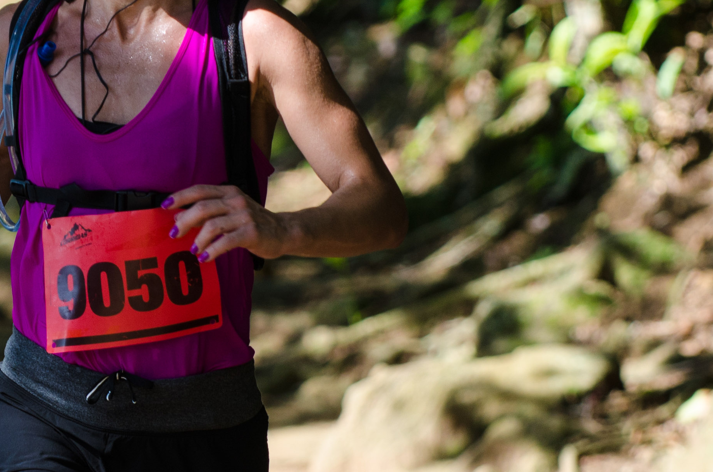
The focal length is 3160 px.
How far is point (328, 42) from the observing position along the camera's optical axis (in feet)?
68.6

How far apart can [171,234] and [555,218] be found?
450 inches

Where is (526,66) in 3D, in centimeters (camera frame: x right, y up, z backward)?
(82, 82, -1535)

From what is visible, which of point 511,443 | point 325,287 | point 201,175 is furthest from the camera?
point 325,287

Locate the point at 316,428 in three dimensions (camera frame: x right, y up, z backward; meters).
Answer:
(-0.17, -0.80, -13.21)

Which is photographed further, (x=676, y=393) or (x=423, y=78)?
(x=423, y=78)

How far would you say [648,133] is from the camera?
1459 centimetres

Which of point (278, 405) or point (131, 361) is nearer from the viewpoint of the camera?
point (131, 361)

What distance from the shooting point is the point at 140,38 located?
4.95 m

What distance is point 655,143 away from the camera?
14.7m

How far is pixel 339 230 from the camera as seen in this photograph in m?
4.46

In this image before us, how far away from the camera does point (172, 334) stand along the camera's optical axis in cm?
472

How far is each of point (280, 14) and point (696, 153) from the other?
34.0 feet

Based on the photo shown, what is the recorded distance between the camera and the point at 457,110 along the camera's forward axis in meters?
18.2

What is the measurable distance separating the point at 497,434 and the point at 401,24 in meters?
6.03

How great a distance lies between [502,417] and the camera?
11.8 metres

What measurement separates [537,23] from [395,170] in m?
2.66

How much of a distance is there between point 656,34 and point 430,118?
4.13 metres

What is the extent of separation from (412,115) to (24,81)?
553 inches

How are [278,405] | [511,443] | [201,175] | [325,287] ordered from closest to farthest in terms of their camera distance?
[201,175]
[511,443]
[278,405]
[325,287]

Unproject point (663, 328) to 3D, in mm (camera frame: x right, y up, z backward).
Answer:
(1278, -386, -13279)

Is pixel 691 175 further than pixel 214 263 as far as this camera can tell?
Yes

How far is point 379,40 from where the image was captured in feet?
66.2
